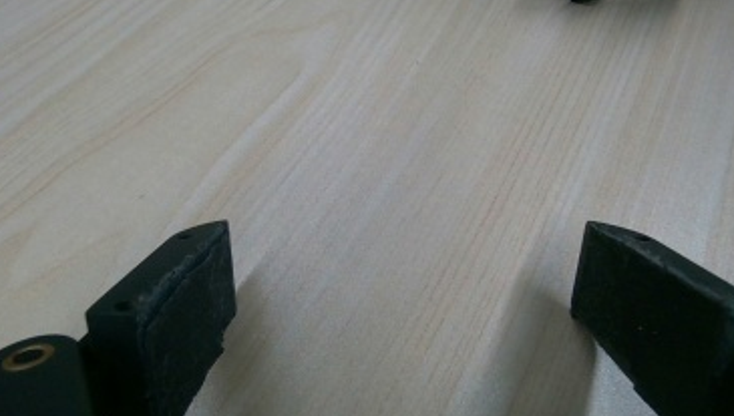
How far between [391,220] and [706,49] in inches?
4.92

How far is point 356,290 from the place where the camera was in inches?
4.07

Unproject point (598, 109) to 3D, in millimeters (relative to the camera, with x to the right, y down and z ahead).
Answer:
(70, -30, 132)

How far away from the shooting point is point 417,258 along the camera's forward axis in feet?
0.353

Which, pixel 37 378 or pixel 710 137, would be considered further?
pixel 710 137

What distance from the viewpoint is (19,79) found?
0.138m

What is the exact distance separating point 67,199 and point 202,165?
0.118 ft

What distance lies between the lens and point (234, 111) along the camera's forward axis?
0.131 meters

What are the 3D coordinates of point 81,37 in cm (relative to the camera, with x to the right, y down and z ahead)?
(-9.7, -5.8, 14.8)

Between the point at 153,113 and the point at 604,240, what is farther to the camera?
the point at 153,113

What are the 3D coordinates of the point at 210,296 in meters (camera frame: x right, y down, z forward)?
(-0.028, 0.016, 0.077)

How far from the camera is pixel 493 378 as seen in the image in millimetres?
94

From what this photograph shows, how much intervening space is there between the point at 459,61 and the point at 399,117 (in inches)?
1.24

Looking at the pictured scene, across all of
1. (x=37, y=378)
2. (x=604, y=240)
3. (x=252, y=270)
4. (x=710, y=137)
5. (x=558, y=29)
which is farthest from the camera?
(x=558, y=29)

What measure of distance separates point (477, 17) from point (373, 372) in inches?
4.90

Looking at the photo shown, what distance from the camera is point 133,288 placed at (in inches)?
2.47

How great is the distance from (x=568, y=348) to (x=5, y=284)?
13.3cm

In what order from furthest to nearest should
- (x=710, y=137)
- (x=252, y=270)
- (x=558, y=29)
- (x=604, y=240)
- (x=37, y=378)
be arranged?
(x=558, y=29) > (x=710, y=137) > (x=252, y=270) > (x=604, y=240) > (x=37, y=378)

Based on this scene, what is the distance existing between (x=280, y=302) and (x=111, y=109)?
0.271ft

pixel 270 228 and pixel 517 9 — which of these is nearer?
pixel 270 228

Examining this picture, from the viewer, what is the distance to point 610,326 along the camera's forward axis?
0.261 ft

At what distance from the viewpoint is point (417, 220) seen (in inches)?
4.45

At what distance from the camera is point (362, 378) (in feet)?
0.307
